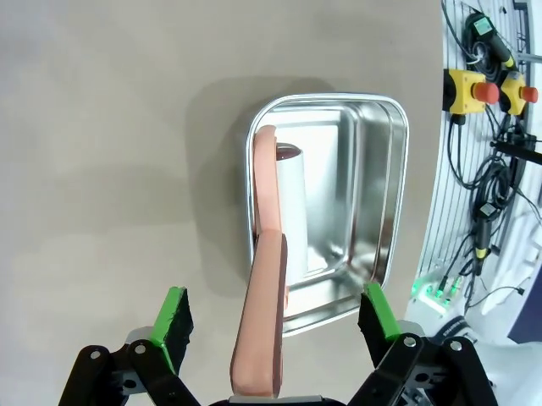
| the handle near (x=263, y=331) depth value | 4.7 in |
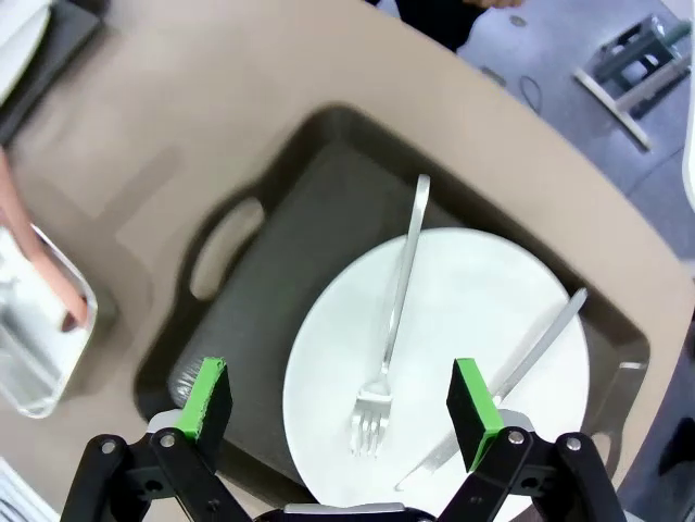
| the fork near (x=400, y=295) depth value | 11.8 in |
